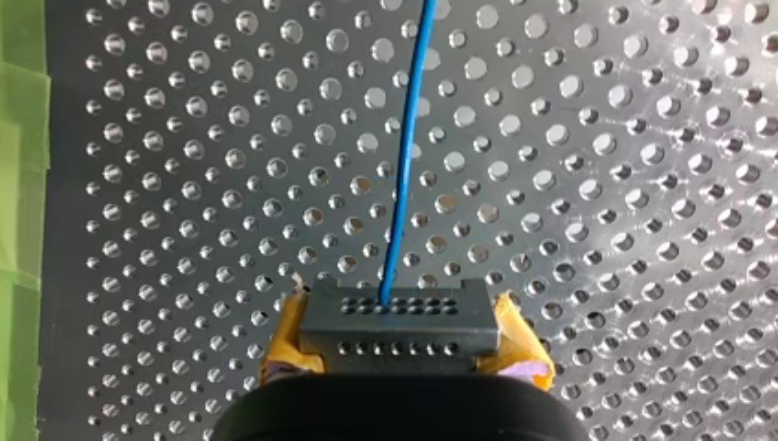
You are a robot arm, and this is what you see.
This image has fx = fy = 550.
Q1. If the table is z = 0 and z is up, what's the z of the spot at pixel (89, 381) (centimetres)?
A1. 0

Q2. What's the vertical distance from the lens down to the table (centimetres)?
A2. 25

